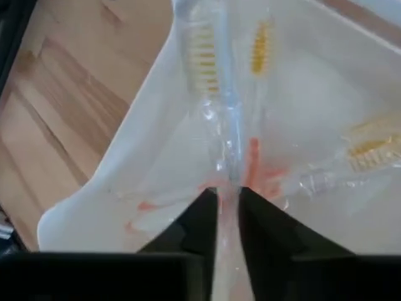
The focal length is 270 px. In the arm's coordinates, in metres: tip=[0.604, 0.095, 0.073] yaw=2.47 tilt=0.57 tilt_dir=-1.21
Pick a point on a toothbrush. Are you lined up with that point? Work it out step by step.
Toothbrush: pixel (226, 126)
Where the gripper would land: (270, 174)
Offset right in the picture ≈ -0.029 m
Offset up in the picture ≈ 0.030 m
Picture right, in the arm's axes = (cos(yaw), sin(yaw)) = (cos(2.47), sin(2.47)) = (-0.783, 0.622)
Picture up, in the arm's axes = (-sin(yaw), cos(yaw)) = (-0.622, -0.783)
Move = offset right × picture right + offset up × picture up = -0.029 × (-0.783, 0.622) + 0.030 × (-0.622, -0.783) = (0.004, -0.042) m
Goal = tip + move = (0.604, 0.095) + (0.004, -0.042) = (0.608, 0.053) m
Length of the move = √(0.004² + (-0.042)²) = 0.042 m
Lined up (within 0.02 m)? 0.042 ≥ 0.02, so no
